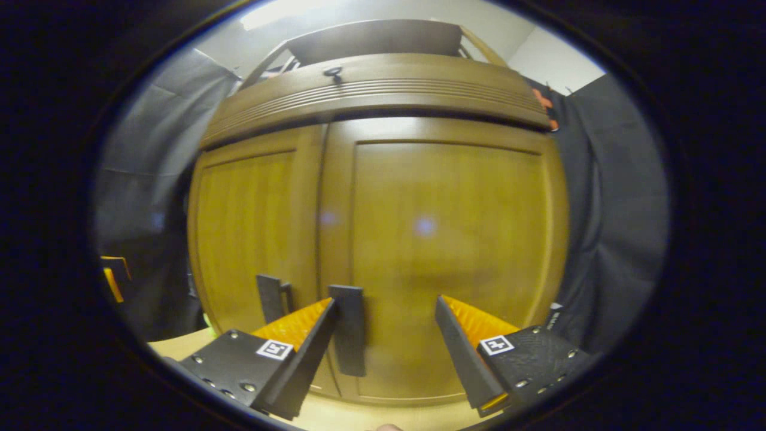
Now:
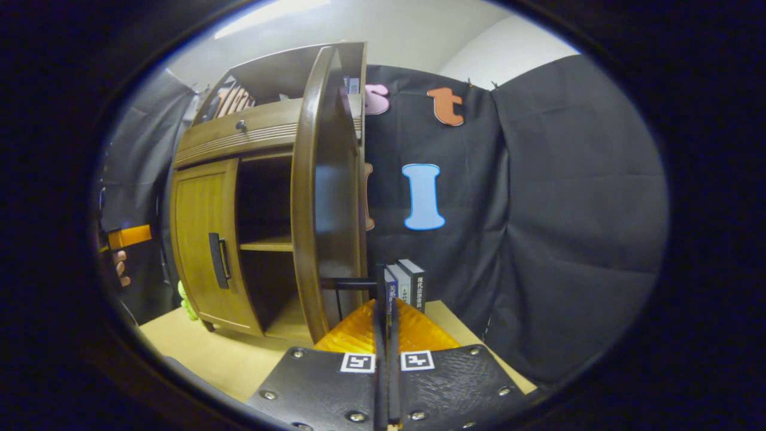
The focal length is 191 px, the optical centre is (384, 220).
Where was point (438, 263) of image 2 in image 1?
hidden
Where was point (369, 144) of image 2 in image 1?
hidden
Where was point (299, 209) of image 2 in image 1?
moved
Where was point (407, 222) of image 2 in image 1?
hidden
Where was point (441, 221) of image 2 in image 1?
hidden
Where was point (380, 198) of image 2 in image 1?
hidden
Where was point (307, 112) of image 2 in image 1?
moved
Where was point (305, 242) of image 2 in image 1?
moved
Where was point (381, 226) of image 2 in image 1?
hidden
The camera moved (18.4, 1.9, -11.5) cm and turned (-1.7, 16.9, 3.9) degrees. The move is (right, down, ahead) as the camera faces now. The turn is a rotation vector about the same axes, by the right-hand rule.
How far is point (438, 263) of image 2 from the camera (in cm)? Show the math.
Same point in image 1: hidden, so can't triangulate
Estimated depth ≈ 74.4 cm
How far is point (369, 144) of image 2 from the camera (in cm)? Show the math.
Same point in image 1: hidden, so can't triangulate
Estimated depth ≈ 71.7 cm
